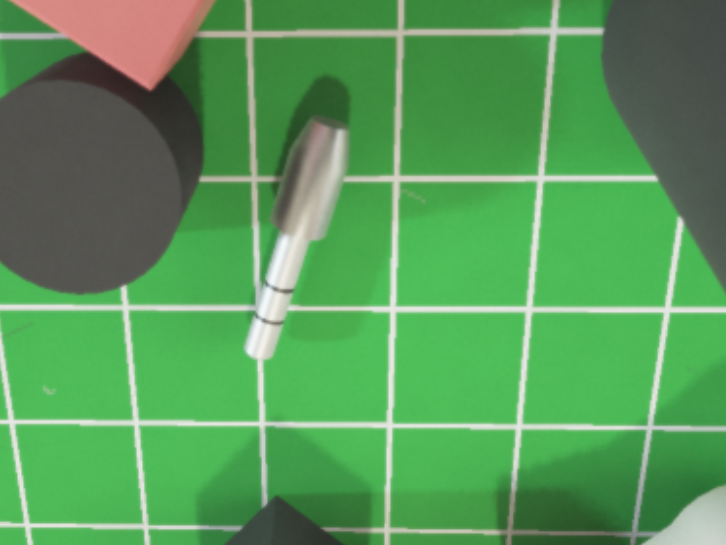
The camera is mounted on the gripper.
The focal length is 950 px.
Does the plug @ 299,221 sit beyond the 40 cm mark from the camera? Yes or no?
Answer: no
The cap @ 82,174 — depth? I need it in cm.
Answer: 16.0 cm
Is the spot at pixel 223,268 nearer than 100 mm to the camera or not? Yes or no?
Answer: no
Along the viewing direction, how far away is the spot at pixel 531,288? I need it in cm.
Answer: 20.2 cm
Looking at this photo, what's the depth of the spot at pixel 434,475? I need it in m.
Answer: 0.220 m
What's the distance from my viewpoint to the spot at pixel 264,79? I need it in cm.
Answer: 18.4 cm
